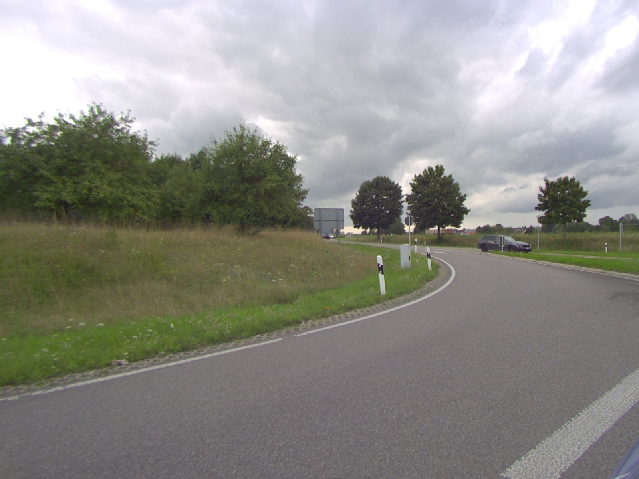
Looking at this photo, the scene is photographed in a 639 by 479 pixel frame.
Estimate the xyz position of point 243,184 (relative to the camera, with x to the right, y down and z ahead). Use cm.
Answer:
(-437, -309, 2314)

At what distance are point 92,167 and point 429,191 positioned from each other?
140ft

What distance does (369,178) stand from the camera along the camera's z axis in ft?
232

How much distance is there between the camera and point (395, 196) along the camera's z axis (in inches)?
2774

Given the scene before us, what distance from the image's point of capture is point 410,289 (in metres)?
11.1

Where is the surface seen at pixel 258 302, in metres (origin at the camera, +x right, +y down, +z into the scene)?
(-1.60, 1.60, 10.59)

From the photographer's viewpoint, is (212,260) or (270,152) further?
(270,152)

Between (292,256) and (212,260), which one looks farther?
(292,256)

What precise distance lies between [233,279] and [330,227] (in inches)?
1210

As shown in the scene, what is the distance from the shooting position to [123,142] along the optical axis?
70.1 feet

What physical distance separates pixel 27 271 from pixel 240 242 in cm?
918

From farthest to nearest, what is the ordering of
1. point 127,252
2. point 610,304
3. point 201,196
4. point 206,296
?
point 201,196
point 127,252
point 206,296
point 610,304

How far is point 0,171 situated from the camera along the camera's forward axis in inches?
650

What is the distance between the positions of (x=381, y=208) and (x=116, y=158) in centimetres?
5325

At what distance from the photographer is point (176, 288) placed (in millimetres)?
11319

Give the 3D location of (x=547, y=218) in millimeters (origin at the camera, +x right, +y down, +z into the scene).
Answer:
(28336, -2496, 47918)

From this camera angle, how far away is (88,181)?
17.4 m

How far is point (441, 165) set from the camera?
55.0m

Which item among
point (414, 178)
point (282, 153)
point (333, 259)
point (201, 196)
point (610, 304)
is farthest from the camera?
point (414, 178)

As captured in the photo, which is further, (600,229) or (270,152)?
(600,229)

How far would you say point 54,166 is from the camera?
17928mm

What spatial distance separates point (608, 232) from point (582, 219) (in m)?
15.0

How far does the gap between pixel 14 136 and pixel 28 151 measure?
434 cm
